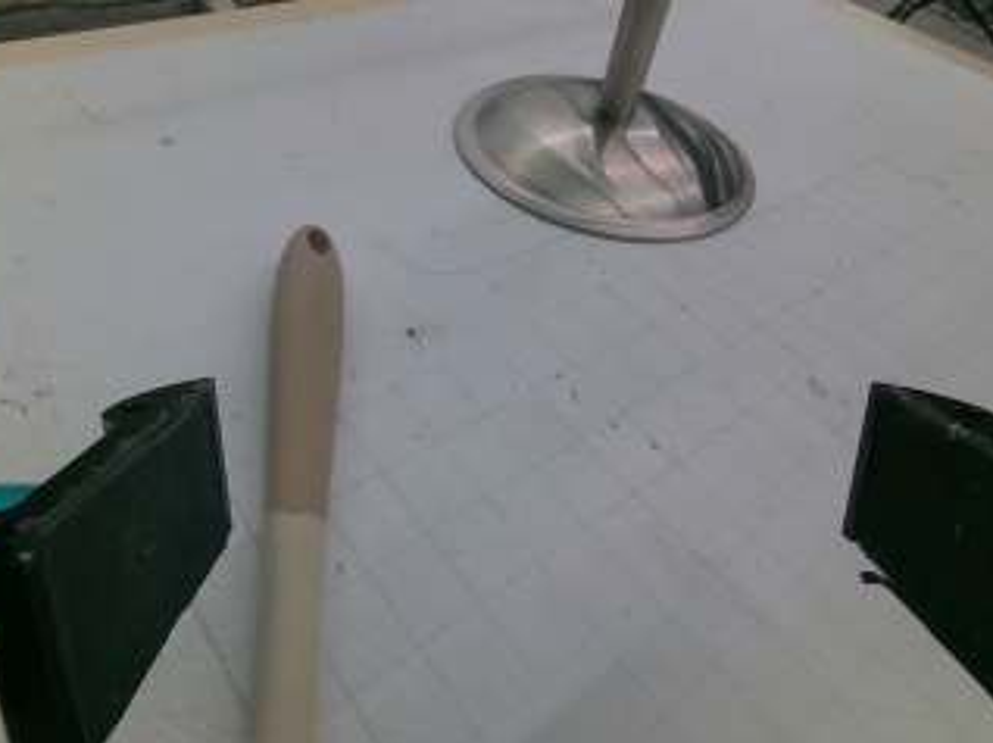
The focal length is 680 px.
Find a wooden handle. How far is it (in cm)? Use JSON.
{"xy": [310, 282], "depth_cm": 21.8}
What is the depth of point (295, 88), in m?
0.34
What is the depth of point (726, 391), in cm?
23.5
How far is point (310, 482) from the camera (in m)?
0.18
